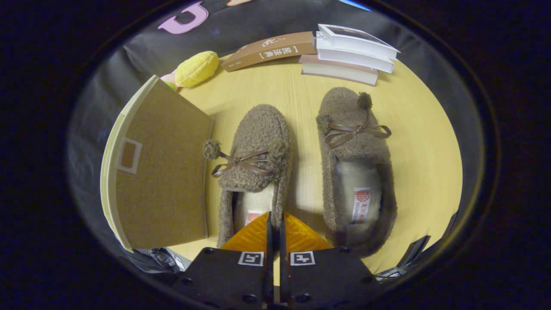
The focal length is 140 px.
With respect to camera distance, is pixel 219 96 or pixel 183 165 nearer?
pixel 183 165

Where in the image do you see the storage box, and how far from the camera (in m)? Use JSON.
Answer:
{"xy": [161, 168], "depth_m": 0.142}

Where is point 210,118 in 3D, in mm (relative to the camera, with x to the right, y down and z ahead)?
(-151, -105, 269)

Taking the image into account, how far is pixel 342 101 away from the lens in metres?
0.143

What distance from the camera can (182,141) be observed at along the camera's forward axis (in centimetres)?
18.8

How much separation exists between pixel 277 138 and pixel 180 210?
7.27 inches

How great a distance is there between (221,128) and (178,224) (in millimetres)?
222

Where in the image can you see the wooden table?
[422, 141]

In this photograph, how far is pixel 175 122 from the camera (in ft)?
0.561

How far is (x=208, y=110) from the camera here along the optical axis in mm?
300

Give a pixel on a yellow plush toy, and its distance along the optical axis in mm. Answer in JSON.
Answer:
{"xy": [196, 67], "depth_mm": 279}

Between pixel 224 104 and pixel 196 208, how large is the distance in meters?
0.263

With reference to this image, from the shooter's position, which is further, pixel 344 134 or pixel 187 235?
pixel 187 235

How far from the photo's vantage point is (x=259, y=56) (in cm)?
26.7

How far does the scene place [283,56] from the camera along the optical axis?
0.842 ft

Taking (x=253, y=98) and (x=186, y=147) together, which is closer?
(x=186, y=147)

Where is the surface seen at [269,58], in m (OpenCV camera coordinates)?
(-0.026, -0.302, 0.271)

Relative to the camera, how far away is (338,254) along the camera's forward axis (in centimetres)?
5.9

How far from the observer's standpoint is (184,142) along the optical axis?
0.628 feet

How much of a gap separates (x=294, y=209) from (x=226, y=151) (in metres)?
0.162

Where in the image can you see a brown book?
(269, 52)
